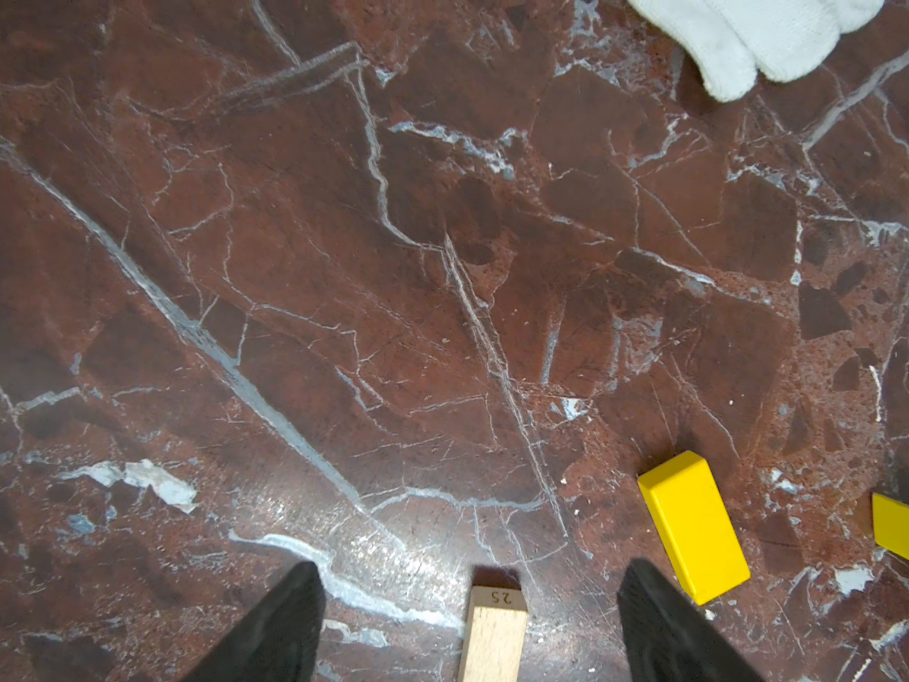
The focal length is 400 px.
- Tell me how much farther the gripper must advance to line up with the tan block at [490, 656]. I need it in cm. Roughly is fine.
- Approx. 4 centimetres.
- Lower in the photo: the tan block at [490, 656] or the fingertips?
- The tan block at [490, 656].
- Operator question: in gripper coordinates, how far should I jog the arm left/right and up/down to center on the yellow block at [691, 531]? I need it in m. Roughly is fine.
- Right by 0.10 metres; down by 0.06 metres.
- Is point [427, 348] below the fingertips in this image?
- No.
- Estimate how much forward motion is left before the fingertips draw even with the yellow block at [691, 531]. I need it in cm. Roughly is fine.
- Approx. 7 centimetres.
